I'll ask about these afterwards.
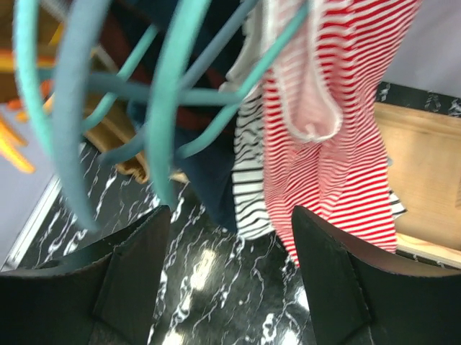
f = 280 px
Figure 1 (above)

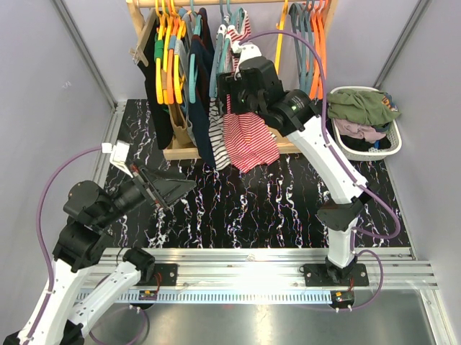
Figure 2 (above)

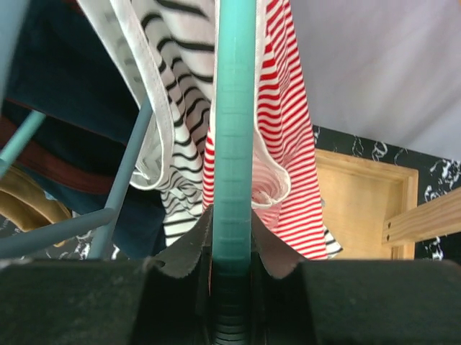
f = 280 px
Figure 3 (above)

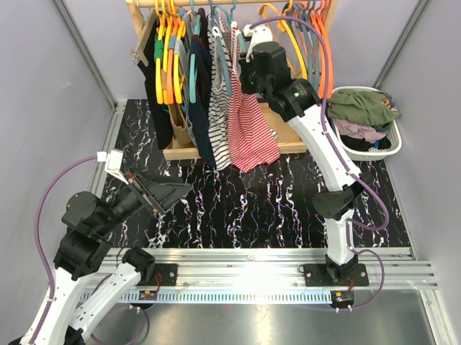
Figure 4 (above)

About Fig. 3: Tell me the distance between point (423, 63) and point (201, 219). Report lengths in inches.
17.0

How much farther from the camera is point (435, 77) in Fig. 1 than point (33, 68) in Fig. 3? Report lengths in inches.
14.9

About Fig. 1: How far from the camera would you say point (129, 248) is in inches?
3.6

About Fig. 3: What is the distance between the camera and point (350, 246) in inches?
20.1

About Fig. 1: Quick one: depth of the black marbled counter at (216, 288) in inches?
20.2

